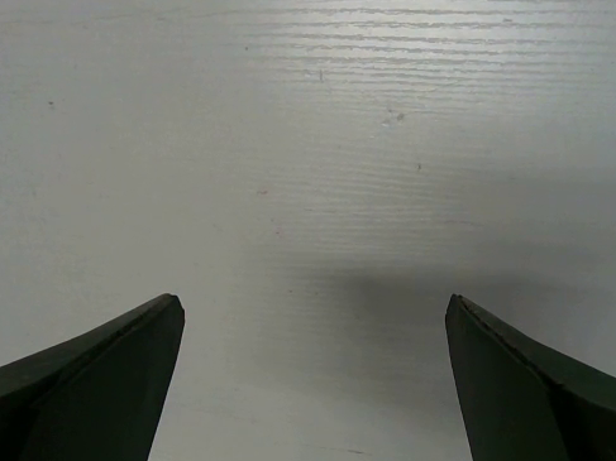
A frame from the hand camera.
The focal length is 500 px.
* **the point at <531, 450> range from camera:** 84 millimeters.
* **z offset the point at <68, 101> from the point at <367, 121>:** 45 millimeters.
* **dist the point at <485, 382> to the point at <531, 450>:** 27 millimeters.
* **camera-to-point at <246, 306> distance:** 265 millimeters.
* **the point at <591, 10> observed depth:** 189 millimeters.
* **depth reading for the point at <485, 382>:** 110 millimeters.
* **range to the point at <196, 286>:** 272 millimeters.
* **the point at <246, 306> / the point at <196, 286> distance:** 30 millimeters.
